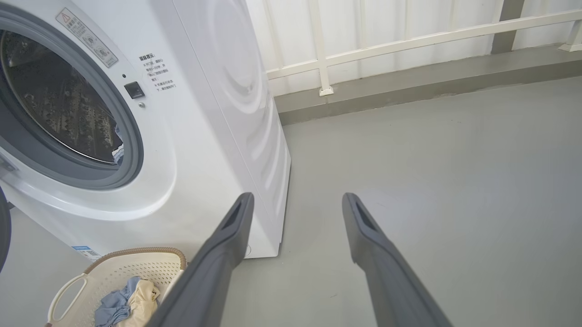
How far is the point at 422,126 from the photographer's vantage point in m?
0.815

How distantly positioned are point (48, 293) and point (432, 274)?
3.452 ft

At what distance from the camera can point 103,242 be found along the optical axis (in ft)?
1.786

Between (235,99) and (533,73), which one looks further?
(533,73)

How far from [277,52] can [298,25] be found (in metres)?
0.145

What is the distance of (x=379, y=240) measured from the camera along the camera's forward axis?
0.077m

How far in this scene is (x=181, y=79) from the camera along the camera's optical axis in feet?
0.922

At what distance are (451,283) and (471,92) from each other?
839 millimetres

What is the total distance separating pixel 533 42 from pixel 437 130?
0.738 meters

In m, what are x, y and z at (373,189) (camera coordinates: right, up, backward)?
(0.235, -0.080, -0.638)

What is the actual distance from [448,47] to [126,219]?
4.550 ft

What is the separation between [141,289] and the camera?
48.5 cm

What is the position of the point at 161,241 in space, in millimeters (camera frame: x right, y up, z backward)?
(-304, -189, -519)

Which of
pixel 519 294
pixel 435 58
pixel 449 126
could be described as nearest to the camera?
pixel 519 294

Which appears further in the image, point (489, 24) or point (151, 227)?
point (489, 24)

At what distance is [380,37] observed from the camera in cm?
96.9

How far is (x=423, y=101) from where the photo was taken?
0.951 metres

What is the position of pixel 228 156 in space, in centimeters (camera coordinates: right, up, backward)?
(-10.1, 0.8, -36.1)

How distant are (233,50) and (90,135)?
397mm

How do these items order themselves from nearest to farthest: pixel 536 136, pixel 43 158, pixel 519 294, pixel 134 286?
pixel 519 294
pixel 43 158
pixel 134 286
pixel 536 136

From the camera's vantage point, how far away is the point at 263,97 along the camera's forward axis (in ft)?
1.915

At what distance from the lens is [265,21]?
0.956 m

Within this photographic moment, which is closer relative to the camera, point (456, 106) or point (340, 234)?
point (340, 234)
